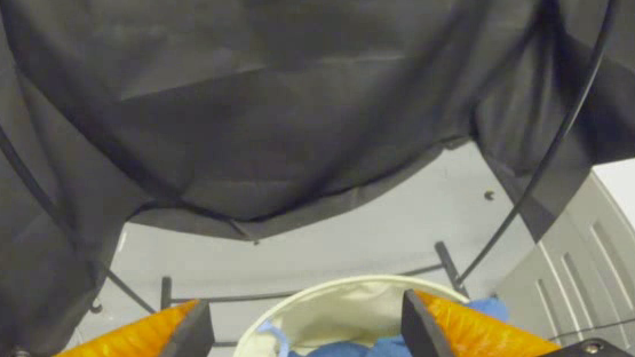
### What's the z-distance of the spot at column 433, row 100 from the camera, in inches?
About 44.3 inches.

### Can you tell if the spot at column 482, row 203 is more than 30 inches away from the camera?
Yes.

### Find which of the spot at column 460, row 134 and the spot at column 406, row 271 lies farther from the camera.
The spot at column 460, row 134.

